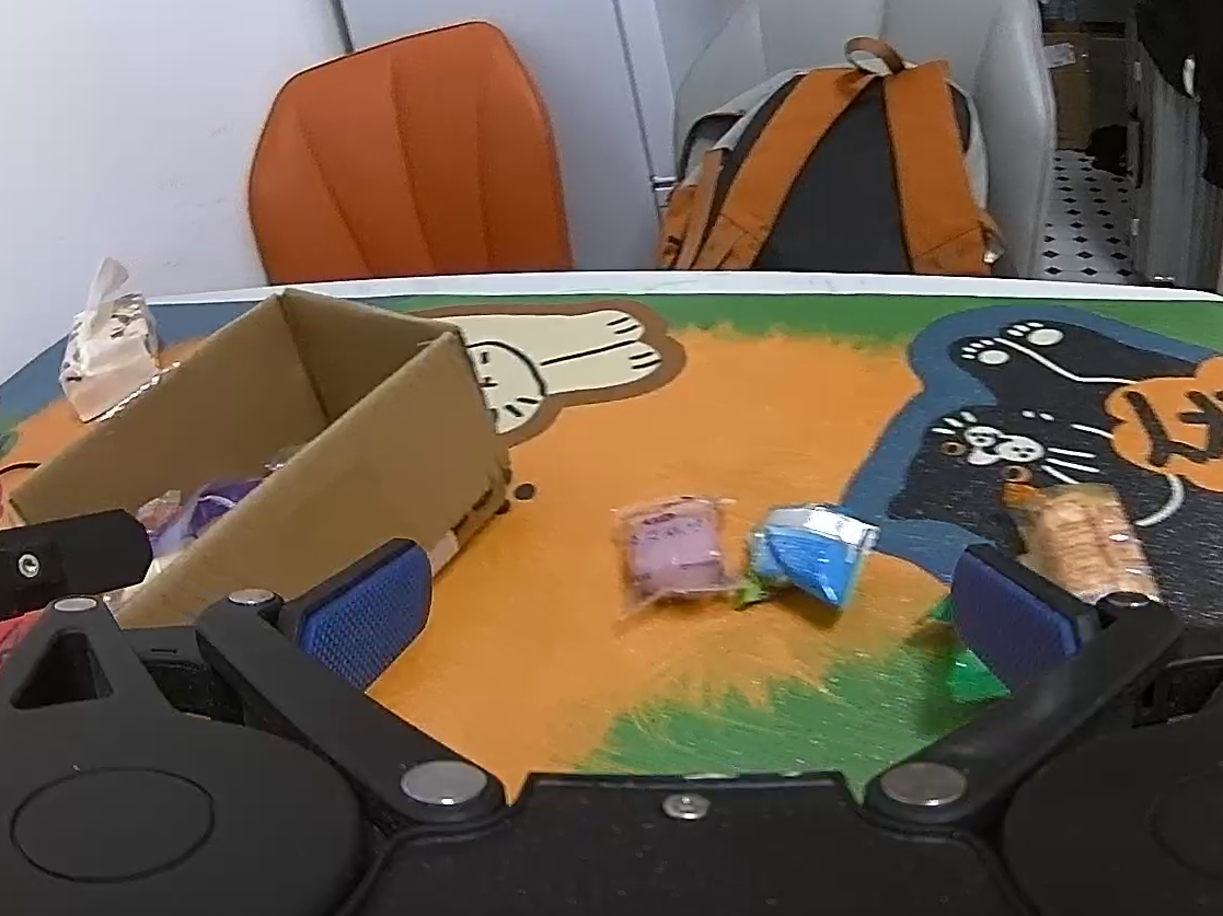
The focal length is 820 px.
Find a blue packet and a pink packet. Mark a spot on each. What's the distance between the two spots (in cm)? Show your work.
Blue packet: pixel (817, 551), depth ≈ 30.8 cm
Pink packet: pixel (671, 545), depth ≈ 32.7 cm
Difference across the image ≈ 5.7 cm
Depth difference = 32.7 − 30.8 = 1.9 cm
Total distance = √(difference across the image² + depth difference²) = √(5.7² + 1.9²) = 6.0 cm
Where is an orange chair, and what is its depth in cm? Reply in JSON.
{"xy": [412, 157], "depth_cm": 115.7}
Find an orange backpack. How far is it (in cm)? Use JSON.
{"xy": [839, 178], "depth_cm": 79.1}
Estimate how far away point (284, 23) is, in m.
1.114
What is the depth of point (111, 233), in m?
0.864
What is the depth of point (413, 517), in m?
0.332
